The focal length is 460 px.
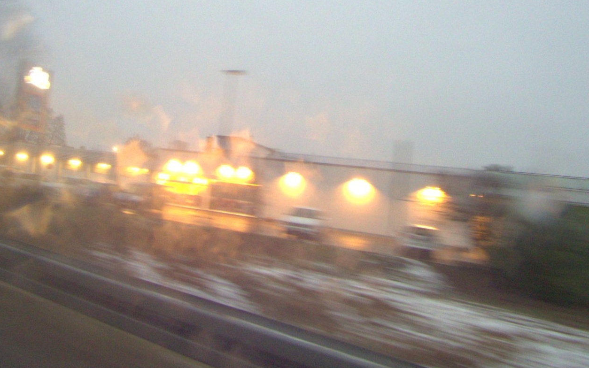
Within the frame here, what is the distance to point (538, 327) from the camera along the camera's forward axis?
13803 mm

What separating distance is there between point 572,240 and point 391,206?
15.6m

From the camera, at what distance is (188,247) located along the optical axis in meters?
17.6

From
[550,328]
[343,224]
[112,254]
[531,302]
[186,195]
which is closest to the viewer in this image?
[550,328]

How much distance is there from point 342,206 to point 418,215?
5277 millimetres

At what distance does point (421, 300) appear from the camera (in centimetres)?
1536

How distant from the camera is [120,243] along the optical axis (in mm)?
17077

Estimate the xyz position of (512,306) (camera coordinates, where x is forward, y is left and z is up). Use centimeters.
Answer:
(1664, -736, -404)

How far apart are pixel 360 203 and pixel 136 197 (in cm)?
1582

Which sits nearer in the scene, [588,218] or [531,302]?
[531,302]

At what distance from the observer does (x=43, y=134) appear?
28.9 meters

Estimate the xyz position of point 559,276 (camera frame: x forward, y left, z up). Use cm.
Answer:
(1811, -967, -328)

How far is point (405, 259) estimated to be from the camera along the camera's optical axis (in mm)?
21611

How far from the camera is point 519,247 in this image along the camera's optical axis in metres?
18.2

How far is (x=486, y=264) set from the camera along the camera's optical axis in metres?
22.4

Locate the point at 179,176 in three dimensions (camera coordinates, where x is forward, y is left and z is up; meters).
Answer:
(38.82, 9.84, 0.58)

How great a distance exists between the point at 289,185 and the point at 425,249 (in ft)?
49.8

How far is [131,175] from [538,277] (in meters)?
48.3

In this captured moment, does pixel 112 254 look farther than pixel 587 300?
No

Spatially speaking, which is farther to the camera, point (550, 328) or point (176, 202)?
point (176, 202)

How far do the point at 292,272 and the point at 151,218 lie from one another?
11230 mm

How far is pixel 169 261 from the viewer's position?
1550cm

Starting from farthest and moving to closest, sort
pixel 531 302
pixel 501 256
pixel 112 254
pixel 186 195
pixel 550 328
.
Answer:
1. pixel 186 195
2. pixel 501 256
3. pixel 531 302
4. pixel 112 254
5. pixel 550 328
